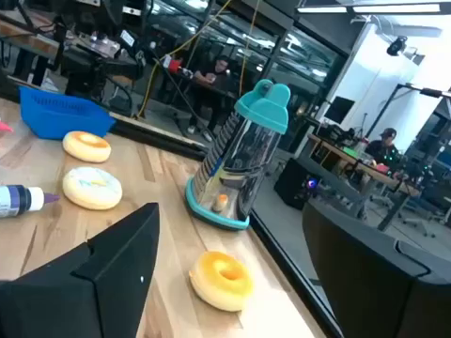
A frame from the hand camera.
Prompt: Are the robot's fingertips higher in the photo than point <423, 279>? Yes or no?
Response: Yes.

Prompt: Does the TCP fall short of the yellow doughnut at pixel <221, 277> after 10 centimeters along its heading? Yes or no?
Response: yes

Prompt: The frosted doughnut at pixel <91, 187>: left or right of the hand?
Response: Looks like left.

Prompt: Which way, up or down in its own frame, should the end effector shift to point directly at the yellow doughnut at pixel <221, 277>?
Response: In the gripper's own frame, pointing straight at the yellow doughnut at pixel <221, 277> requires the gripper to move down.

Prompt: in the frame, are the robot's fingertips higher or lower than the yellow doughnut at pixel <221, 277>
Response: The robot's fingertips are higher in the frame.

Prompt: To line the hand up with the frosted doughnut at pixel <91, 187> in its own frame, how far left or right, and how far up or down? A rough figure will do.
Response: Shift 17 centimeters to the left and 11 centimeters down.

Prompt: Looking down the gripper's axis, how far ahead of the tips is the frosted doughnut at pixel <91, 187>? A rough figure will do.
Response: Still 28 centimeters.

